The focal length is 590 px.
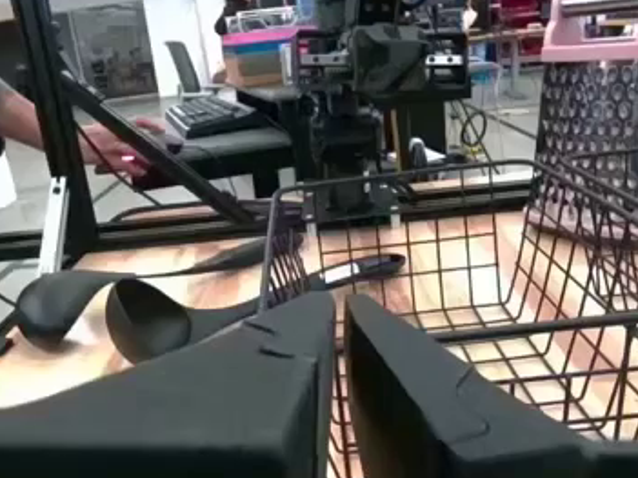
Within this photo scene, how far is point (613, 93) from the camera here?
589 mm

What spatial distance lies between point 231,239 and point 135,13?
464.9 cm

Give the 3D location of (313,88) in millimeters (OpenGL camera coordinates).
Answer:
(-6, 150, -584)

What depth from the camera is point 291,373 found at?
2.80 inches

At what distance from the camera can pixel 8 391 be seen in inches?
18.48

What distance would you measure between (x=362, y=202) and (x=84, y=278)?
364 millimetres

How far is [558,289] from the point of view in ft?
1.811

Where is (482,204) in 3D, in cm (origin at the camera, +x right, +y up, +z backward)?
(21.0, 4.5, -77.8)

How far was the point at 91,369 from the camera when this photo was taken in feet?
1.618

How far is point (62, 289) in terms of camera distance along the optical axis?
0.543 meters

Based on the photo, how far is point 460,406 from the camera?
0.219 feet

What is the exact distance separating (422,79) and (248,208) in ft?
1.045

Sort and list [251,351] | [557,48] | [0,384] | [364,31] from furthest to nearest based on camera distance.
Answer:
[557,48] → [364,31] → [0,384] → [251,351]

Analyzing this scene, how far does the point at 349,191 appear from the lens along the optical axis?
2.497ft

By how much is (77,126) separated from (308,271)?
37.2cm

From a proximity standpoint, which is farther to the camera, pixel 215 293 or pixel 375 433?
pixel 215 293

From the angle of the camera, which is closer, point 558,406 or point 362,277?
point 558,406

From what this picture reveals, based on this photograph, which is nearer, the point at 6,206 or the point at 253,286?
the point at 253,286

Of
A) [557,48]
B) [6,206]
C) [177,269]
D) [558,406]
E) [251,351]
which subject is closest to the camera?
[251,351]

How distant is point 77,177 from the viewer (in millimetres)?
752

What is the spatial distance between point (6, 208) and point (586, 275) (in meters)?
4.474

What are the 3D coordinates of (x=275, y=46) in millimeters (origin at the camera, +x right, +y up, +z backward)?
(-91, 397, -1198)

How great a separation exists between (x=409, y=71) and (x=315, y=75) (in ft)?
0.302
